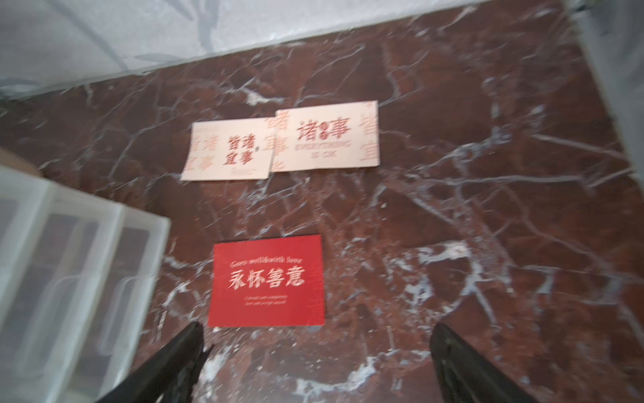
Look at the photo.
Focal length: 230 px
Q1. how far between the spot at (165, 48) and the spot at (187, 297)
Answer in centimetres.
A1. 44.0 centimeters.

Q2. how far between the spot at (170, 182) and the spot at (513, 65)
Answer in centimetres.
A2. 50.2 centimeters.

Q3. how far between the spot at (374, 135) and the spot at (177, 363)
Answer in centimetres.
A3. 29.1 centimeters.

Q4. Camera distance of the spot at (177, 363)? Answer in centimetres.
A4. 7.8 centimeters.

